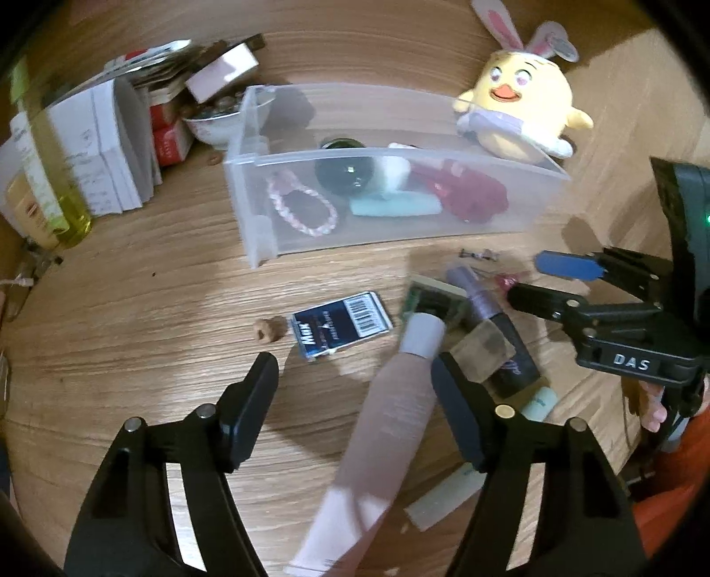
[request] Once the image is turned upside down by a half-turn rotation, is the pink tube on the left or right of the yellow plush chick?
[reply] Right
[request] Cutting away the image from the bottom up, is the pink tube gone before the green-edged block at pixel column 435, row 302?
[reply] Yes
[request] In the picture, if the pink tube slid a little to the right, would the sideways gap between the pink tube and the yellow plush chick widen?
[reply] No
[request] In OpenGL-style texture coordinates with v = 0 at the bottom of the image, which has the smaller v, the yellow plush chick or the green-edged block at pixel column 435, row 302?
[reply] The green-edged block
